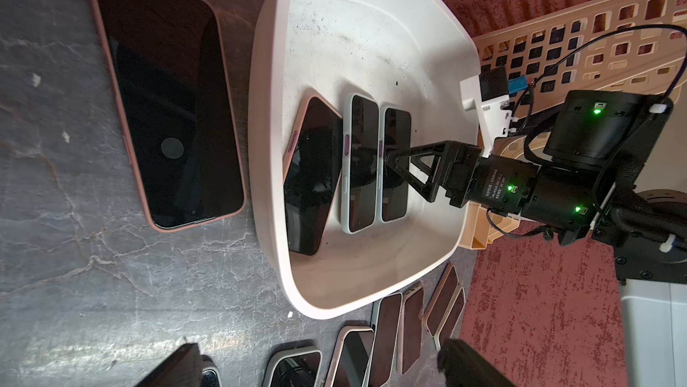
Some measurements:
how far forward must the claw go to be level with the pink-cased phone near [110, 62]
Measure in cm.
Still 11.0 centimetres.
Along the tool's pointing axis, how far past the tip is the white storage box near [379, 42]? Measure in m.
Close to 0.298 metres.
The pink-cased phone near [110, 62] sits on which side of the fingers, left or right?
The answer is left.
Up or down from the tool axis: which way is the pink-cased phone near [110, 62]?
In the tool frame, the vertical direction toward the pink-cased phone near [110, 62] is up.
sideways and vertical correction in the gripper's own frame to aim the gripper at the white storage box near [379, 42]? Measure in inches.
It's 2.7 inches right and 4.7 inches up in the gripper's frame.
